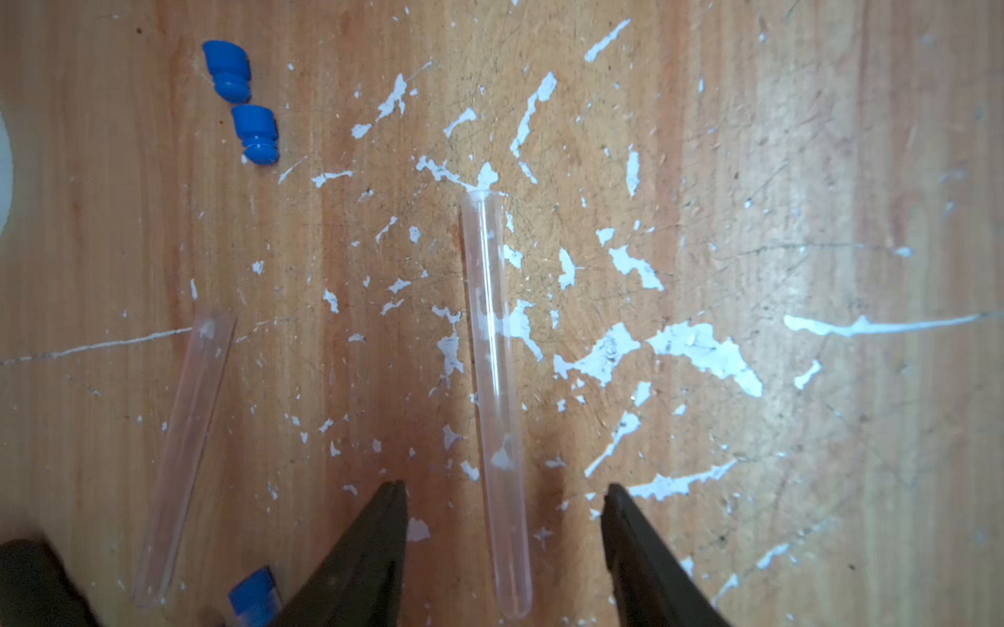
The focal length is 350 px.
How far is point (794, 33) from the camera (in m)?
0.116
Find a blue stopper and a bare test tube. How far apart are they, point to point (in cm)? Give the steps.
Blue stopper: at (225, 55), depth ≈ 15.8 cm
Bare test tube: at (482, 203), depth ≈ 14.1 cm
Offset in the image plane ≈ 13.5 cm
Depth offset = 15.8 - 14.1 = 1.7 cm
Straight-line distance = √(offset in the image plane² + depth offset²) = √(13.5² + 1.7²) = 13.6 cm
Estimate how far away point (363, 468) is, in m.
0.156
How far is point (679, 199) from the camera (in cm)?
12.5
